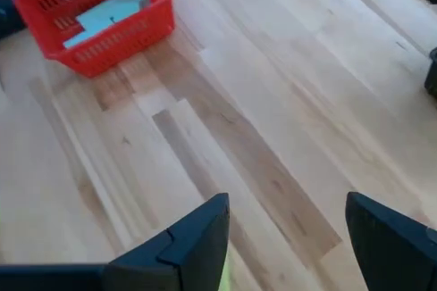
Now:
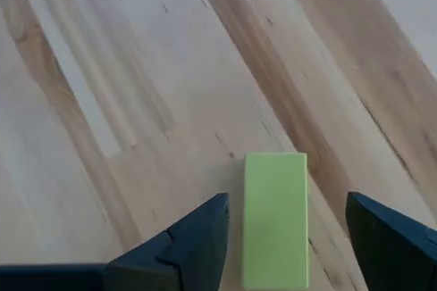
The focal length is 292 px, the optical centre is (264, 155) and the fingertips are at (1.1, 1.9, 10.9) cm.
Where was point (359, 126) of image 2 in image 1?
[256, 212]
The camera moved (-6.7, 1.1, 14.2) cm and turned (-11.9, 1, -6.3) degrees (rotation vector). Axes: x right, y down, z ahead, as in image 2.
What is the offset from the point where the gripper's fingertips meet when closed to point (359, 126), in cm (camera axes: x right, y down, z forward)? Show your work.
Same point in image 1: (256, 212)
Lens distortion: small
Corrected for the turn = (256, 212) rotated by (11.9, -1, 6.3) degrees = (248, 149)
Parallax in x = 248 - 359 = -111 px
Pixels from centre = 248 - 264 = -16 px
Depth = (focal length · move right - pixels from centre · move ahead) / parallax = (292 · (-6.7) - (-16) · 14.2) / (-111) = (-1956.4 - (-227.2)) / (-111) = -1729.2 / (-111) = 15.6 cm
Right of the camera = (x - centre x) · depth / focal length = (359 - 264) · 15.6 / 292 = 5.1 cm
Down from the camera = (y - centre y) · depth / focal length = (126 - 155) · 15.6 / 292 = -1.5 cm
Offset = (right, down, depth) - fingertips = (5.1, -1.5, 15.6) - (1.1, 1.9, 10.9) = (4.0, -3.4, 4.7) cm
Between the fingers? no
